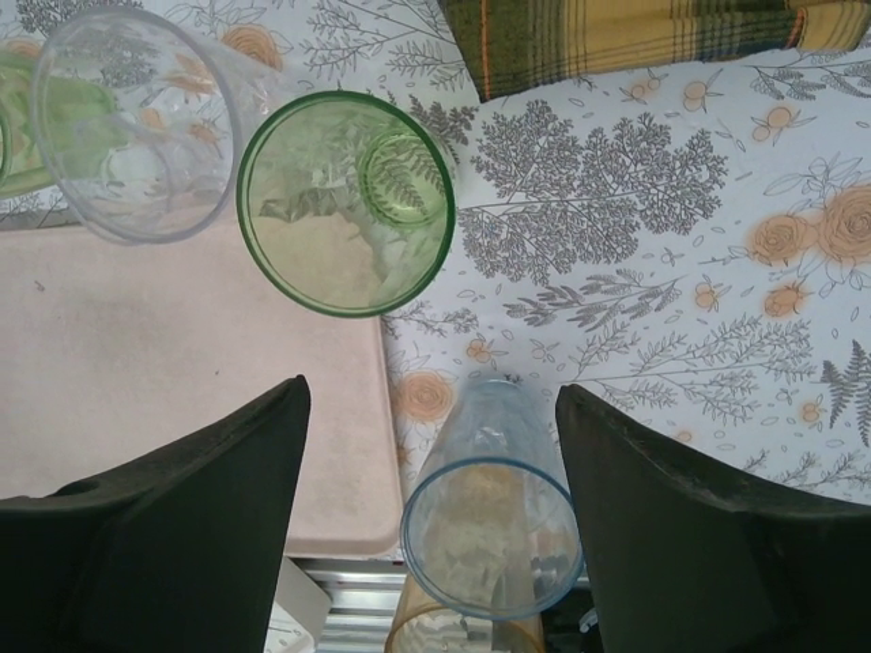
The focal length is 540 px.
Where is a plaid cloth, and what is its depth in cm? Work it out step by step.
Position in the image: (519, 44)
Endpoints: (460, 50), (841, 50)
Span in the image = 841 - 460 = 381 px
Real span ~ 16.6 cm
Distance from the camera = focal length * real span / span in the image = 540 * 16.6 / 381 = 23.5 cm
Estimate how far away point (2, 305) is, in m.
0.392
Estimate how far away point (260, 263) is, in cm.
20.8
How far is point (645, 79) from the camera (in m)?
0.291
